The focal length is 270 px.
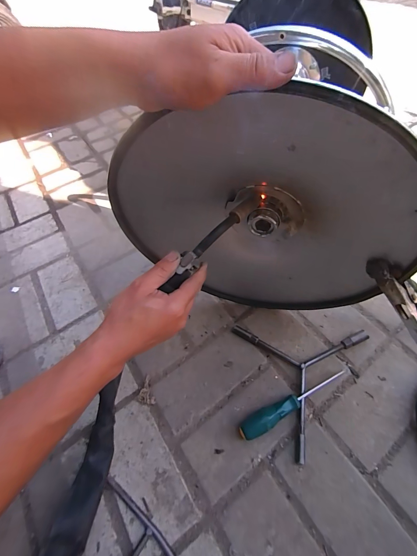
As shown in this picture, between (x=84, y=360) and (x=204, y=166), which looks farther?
(x=204, y=166)

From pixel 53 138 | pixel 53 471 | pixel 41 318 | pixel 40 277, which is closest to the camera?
pixel 53 471

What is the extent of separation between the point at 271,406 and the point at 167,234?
0.309 meters

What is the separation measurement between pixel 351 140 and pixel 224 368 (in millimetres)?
391

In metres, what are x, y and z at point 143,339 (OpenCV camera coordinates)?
(-0.067, 0.064, 0.302)

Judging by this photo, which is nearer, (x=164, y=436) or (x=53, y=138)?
(x=164, y=436)

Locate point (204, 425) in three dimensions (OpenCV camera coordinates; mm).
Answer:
(-2, 227, 443)

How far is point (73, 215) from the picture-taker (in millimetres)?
758

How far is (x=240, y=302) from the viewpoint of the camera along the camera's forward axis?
1.781 ft

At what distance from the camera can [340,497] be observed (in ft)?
1.218

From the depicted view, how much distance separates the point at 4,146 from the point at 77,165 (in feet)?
1.119

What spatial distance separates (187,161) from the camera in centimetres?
33.9

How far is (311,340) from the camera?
48.9cm

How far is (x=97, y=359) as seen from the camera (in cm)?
28.0

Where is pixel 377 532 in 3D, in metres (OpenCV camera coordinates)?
(0.212, 0.313, 0.346)

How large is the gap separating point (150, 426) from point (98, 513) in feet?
0.370

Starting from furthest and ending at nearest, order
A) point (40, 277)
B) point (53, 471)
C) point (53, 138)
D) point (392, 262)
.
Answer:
1. point (53, 138)
2. point (40, 277)
3. point (53, 471)
4. point (392, 262)

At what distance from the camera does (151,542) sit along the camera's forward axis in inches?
14.84

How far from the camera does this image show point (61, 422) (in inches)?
10.66

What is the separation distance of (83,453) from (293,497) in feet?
1.023

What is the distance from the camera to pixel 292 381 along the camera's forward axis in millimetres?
457

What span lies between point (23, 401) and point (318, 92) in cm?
35.7

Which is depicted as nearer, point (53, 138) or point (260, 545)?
point (260, 545)
